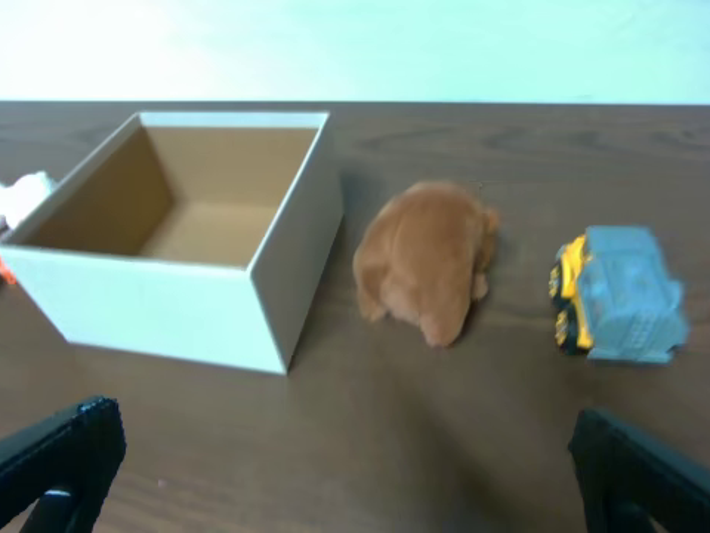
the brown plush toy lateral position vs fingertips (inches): right: 2
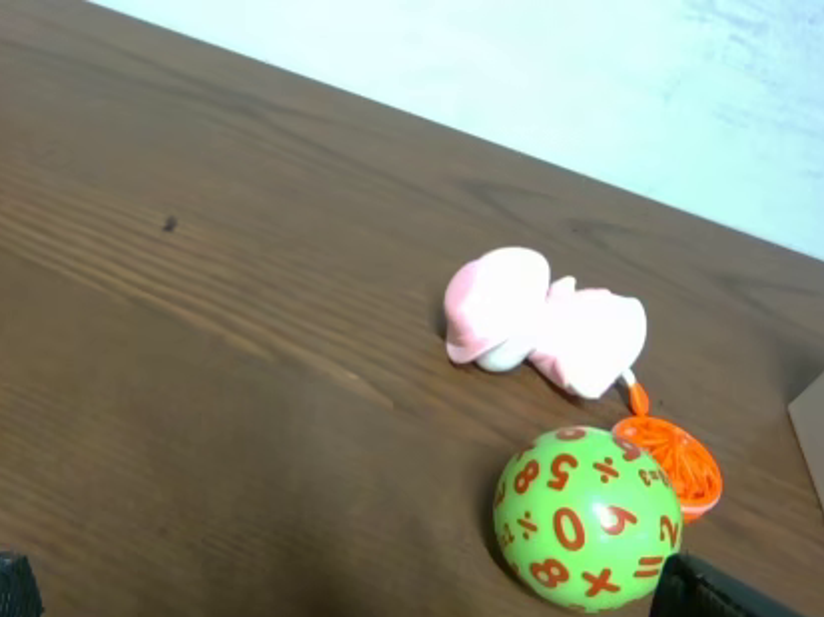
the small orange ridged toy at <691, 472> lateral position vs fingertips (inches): right: 6
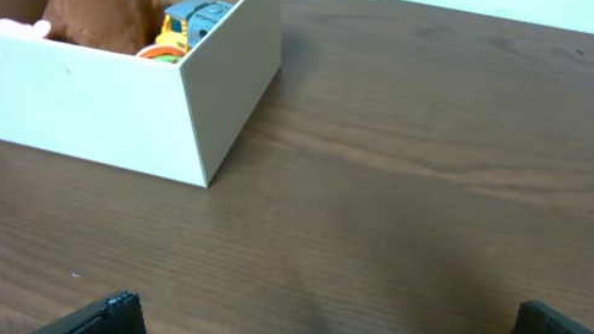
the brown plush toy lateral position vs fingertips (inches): left: 7
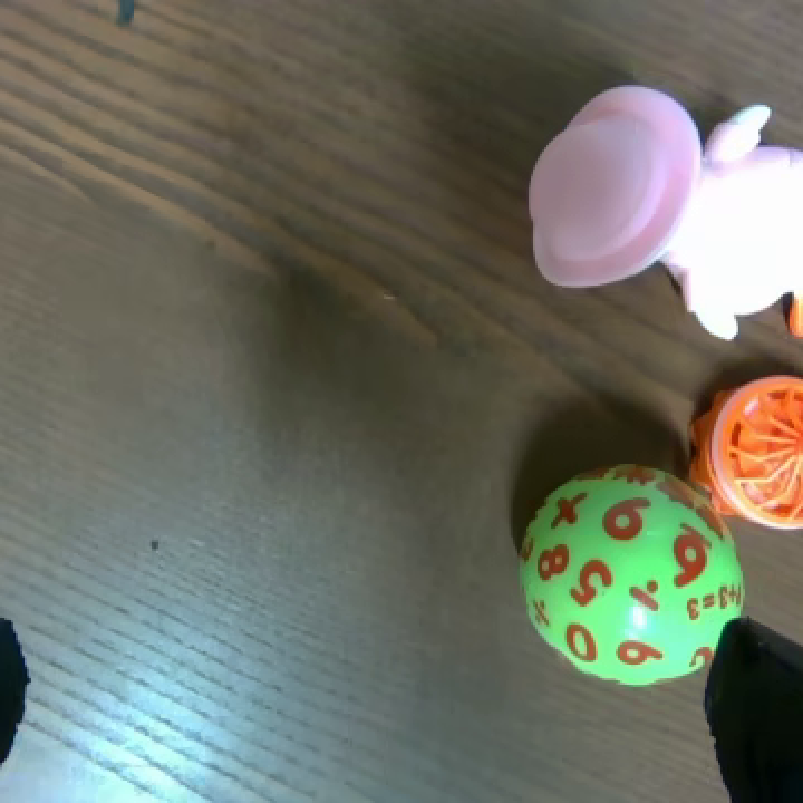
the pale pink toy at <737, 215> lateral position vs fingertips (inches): right: 5
